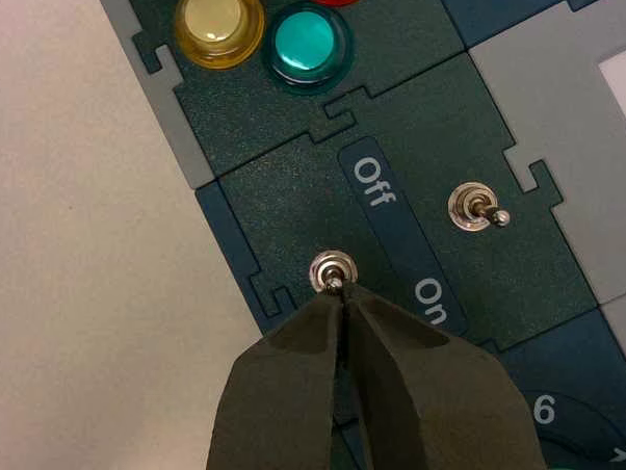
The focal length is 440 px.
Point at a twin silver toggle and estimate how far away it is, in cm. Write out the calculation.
Position in the image: (474, 207)
Endpoints: (448, 212), (497, 201)
Apparent size = √((497 - 448)² + (212 - 201)²) = 50 px
Real size ≈ 1.6 cm
Depth = focal length · real size / apparent size = 440 · 1.6 / 50 = 14.1 cm
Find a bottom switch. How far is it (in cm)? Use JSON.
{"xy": [331, 271], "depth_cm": 15.7}
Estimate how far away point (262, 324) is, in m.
0.160
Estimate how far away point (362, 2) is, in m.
0.157
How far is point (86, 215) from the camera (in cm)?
16.8
